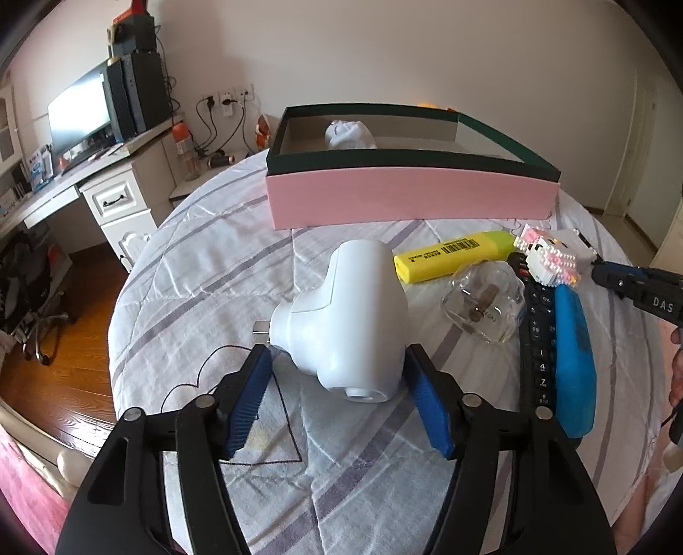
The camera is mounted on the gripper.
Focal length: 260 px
camera distance: point x=380, y=69 less than point x=400, y=485? Write 1 for yes and 0 for no. -> 0
dist point x=400, y=485 to point x=166, y=405? Report lengths in inches. Roughly is fine. -> About 4 inches
Straight-line distance, point x=185, y=84 to point x=414, y=398? Report lengths in inches. Roughly is fine. -> About 56 inches
Camera-to-point x=320, y=421 range? Report lengths in inches. Roughly is fine. -> About 4 inches
If I'm looking through this camera, how far away is point x=166, y=405? Report lengths in inches. Roughly is fine. -> About 4 inches
Say which is nearer to the lens: point x=414, y=398 or point x=185, y=84. -> Point x=414, y=398
Determine whether point x=393, y=374 is positioned at a distance of less than 7 inches from the camera. Write 1 for yes and 0 for no. -> 1
